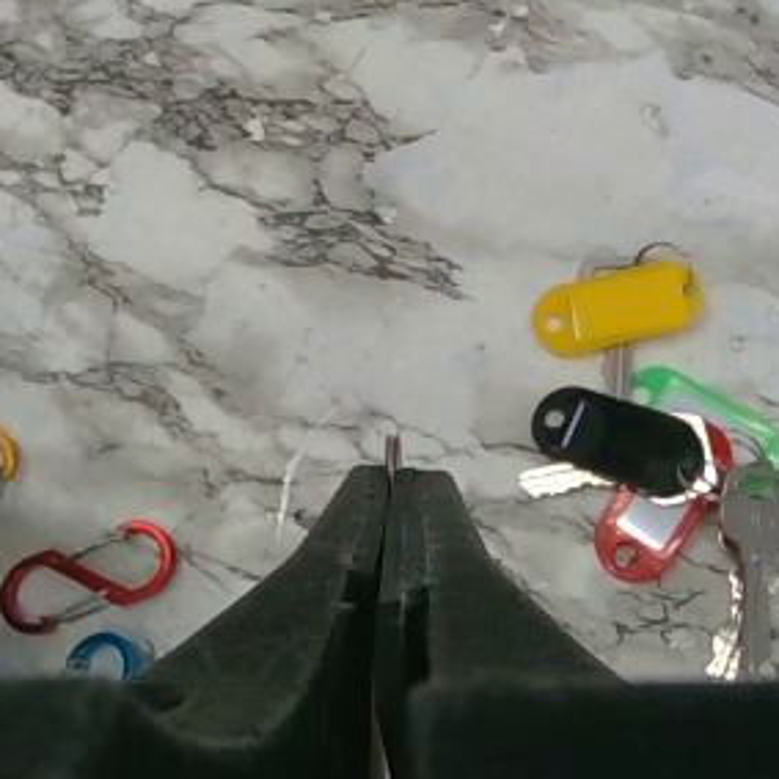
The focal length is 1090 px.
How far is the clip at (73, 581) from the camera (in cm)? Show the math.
True size ≈ 5.3 cm
Edge pixels: (2, 607), (173, 547)
Apparent size = √((173 - 2)² + (607 - 547)²) = 181 px
Depth = focal length · true size / apparent size = 1090 · 5.3 / 181 = 31.9 cm
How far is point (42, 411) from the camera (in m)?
0.328
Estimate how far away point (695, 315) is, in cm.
30.6
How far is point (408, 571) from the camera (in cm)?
10.3
